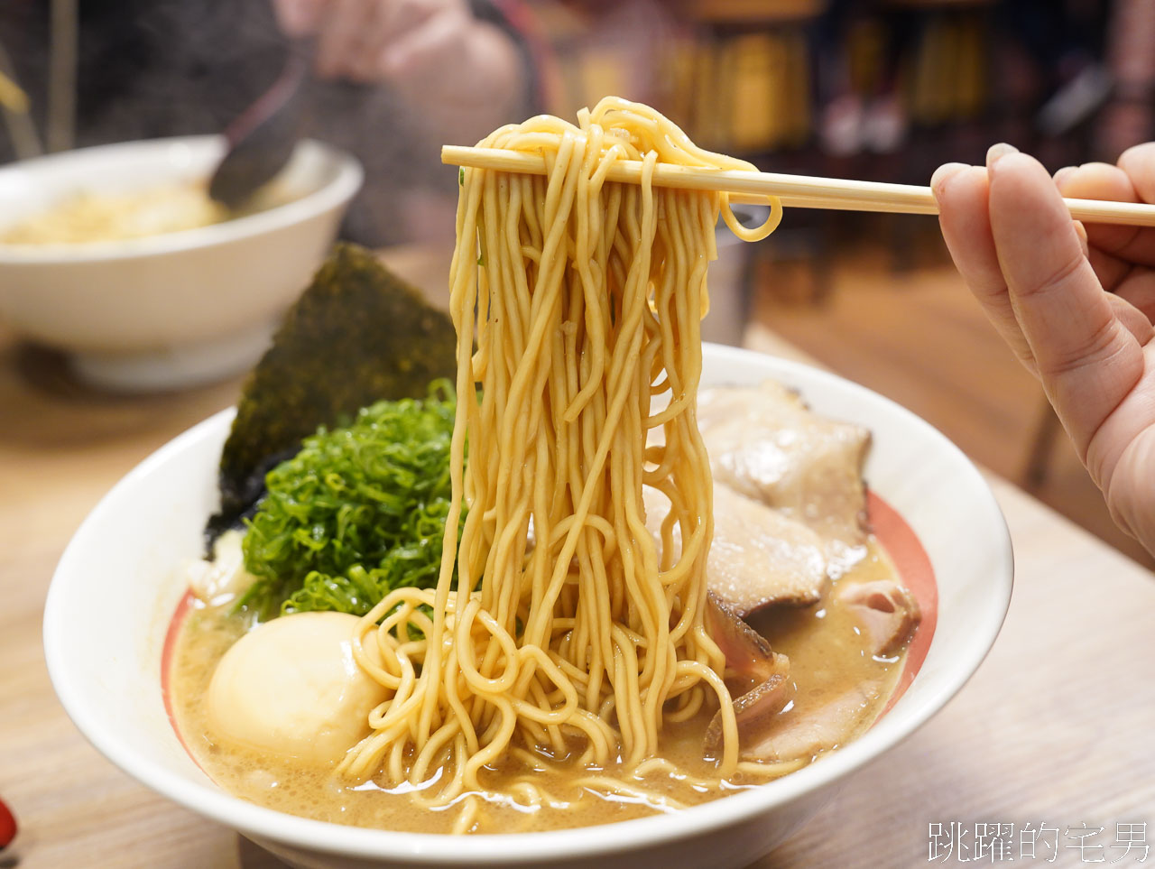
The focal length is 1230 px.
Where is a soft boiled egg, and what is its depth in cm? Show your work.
Location: (293, 688)
Endpoints: (208, 705), (386, 688)
Size in pixels = sqrt((386 - 208)^2 + (705 - 688)^2) = 179 px
Actual size ≈ 4.1 cm
Distance from the camera = focal length * actual size / size in pixels = 1230 * 4.1 / 179 = 28.2 cm
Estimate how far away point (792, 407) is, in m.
0.367
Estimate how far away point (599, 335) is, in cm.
26.6
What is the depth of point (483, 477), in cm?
28.4
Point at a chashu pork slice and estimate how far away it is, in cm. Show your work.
Location: (790, 461)
Endpoints: (705, 390), (864, 528)
Size in pixels = sqrt((864 - 705)^2 + (528 - 390)^2) = 211 px
Actual size ≈ 6.1 cm
Distance from the camera = focal length * actual size / size in pixels = 1230 * 6.1 / 211 = 35.6 cm
